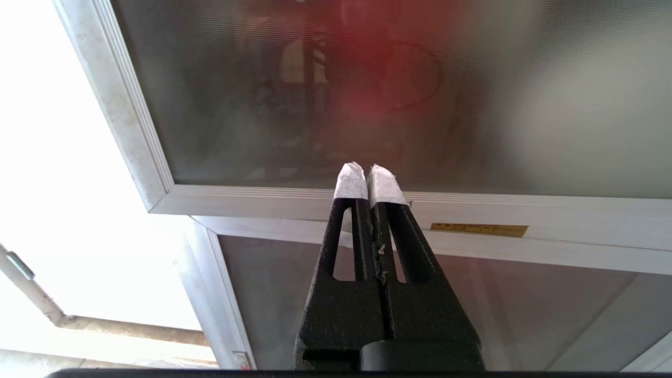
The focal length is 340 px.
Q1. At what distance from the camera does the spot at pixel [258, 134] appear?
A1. The camera is 11.3 inches from the spot at pixel [258, 134].

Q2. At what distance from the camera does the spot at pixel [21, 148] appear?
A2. The camera is 24.2 inches from the spot at pixel [21, 148].

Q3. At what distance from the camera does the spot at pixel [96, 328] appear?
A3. The camera is 39.7 inches from the spot at pixel [96, 328].

